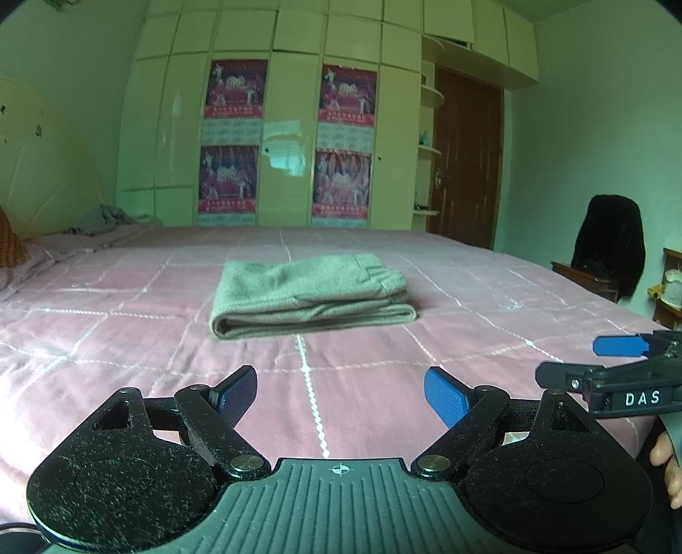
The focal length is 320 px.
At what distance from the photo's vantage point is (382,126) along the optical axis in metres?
2.210

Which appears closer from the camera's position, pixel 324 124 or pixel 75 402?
pixel 75 402

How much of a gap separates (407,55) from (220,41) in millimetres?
1450

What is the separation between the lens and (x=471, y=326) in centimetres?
58.1

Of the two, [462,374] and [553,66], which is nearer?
[462,374]

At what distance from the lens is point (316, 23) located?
1796mm

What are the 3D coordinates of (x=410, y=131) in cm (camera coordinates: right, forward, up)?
(53.0, 227.5, 125.2)

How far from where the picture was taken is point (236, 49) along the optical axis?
1.727m

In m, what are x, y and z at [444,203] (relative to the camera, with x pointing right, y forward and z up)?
(0.996, 2.988, 0.870)

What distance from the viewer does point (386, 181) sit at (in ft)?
7.744

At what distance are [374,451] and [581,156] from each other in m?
3.187

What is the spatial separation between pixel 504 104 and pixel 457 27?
1.147 meters

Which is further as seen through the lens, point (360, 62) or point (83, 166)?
point (360, 62)

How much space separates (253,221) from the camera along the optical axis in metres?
2.186

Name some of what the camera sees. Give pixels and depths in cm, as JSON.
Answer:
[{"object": "dark garment", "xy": [610, 252], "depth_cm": 185.9}, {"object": "pink checked bedspread", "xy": [128, 341], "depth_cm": 44.9}]

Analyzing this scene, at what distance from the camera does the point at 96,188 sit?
4.700ft

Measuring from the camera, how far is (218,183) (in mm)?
2030

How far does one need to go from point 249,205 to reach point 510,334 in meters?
1.987
